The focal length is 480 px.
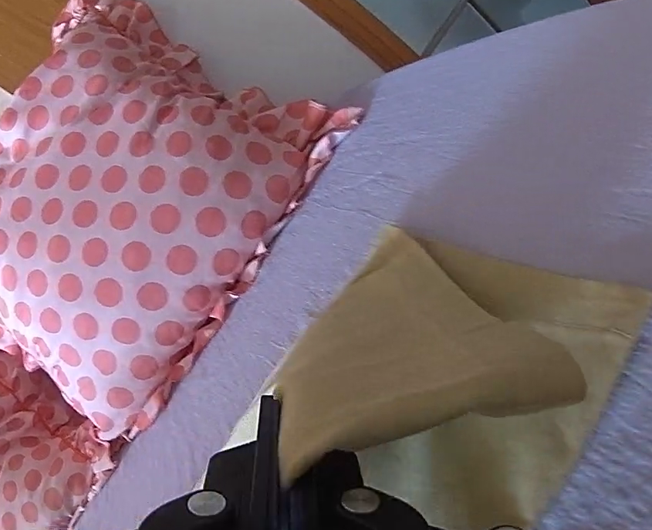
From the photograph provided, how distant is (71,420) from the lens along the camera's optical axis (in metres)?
0.55

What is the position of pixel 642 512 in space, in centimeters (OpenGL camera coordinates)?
(7.8, -5.7, -8.4)

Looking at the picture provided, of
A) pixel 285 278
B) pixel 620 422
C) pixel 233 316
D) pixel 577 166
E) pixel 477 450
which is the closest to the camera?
pixel 620 422

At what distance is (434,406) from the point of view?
0.363 ft

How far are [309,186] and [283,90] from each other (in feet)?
0.84

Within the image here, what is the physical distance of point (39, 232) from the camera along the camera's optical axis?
1.348 feet

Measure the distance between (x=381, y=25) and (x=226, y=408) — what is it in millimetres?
615

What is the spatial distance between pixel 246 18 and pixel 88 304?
0.45 meters

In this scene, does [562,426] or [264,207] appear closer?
[562,426]

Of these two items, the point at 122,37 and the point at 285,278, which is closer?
the point at 285,278

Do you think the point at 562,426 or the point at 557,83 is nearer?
the point at 562,426

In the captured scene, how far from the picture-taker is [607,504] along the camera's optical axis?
0.09 metres

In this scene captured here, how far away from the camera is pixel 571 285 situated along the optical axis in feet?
0.47

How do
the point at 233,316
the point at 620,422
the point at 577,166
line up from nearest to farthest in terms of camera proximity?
the point at 620,422 < the point at 577,166 < the point at 233,316

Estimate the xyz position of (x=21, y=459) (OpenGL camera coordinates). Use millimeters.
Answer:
(-382, -245, -477)

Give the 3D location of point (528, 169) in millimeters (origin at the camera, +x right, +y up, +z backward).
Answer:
(93, 44, -201)

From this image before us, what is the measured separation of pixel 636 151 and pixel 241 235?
0.34 meters

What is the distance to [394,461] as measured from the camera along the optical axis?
0.514 feet

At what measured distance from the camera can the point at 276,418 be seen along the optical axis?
0.11 m

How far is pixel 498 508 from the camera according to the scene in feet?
0.38

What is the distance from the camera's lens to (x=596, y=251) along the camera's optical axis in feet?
0.47

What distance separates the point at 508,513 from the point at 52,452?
1.861ft

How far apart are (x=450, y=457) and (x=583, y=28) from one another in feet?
0.79
